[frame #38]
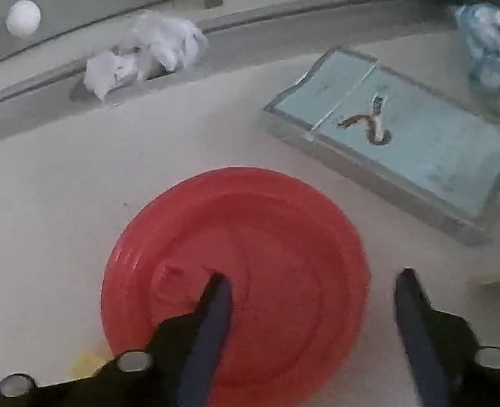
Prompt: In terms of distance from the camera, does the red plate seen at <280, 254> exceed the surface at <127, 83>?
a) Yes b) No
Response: b)

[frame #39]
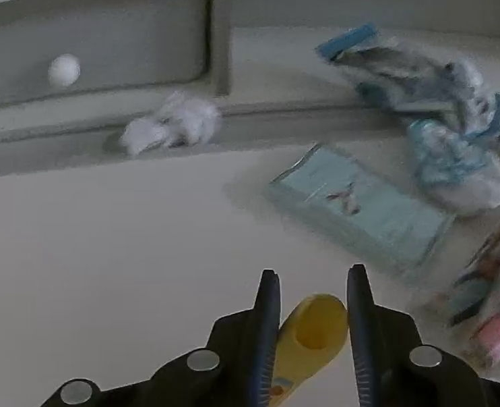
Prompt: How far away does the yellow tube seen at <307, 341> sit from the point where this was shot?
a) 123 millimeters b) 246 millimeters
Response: a)

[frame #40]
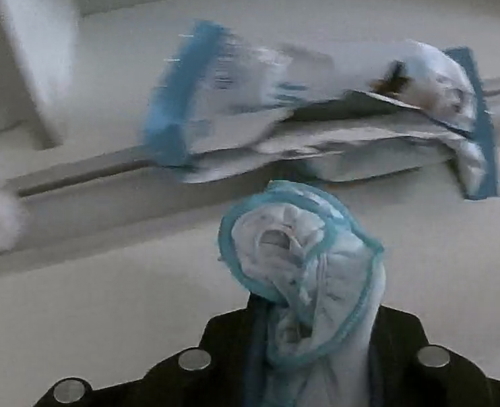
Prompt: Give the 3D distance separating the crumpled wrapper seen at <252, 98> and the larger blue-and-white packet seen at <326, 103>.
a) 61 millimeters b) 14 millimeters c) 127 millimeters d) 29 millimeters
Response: d)

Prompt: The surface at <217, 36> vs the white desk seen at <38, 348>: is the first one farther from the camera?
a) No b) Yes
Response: b)

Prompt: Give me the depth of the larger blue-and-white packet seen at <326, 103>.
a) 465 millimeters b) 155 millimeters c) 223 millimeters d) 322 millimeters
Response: b)

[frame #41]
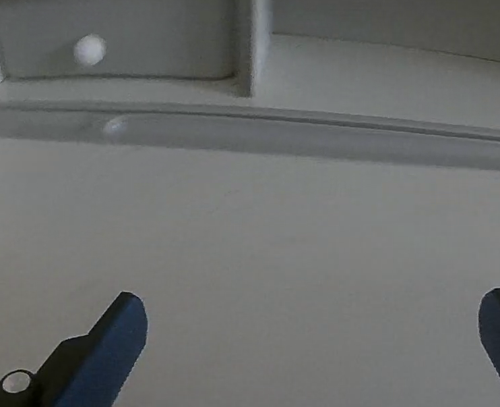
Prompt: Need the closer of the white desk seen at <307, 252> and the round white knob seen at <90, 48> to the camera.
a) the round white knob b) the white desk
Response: b)

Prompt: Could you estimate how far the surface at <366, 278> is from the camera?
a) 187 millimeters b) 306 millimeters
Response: a)

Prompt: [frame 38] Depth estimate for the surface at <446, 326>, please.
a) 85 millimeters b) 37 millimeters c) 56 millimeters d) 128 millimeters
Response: a)

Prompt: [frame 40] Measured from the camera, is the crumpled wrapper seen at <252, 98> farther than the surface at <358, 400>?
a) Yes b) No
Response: a)

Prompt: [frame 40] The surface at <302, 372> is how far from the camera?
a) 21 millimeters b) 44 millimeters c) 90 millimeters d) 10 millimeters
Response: c)

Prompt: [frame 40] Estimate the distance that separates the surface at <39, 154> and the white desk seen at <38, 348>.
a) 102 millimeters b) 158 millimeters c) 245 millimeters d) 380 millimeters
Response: a)

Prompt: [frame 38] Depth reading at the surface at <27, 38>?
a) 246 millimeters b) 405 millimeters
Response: a)

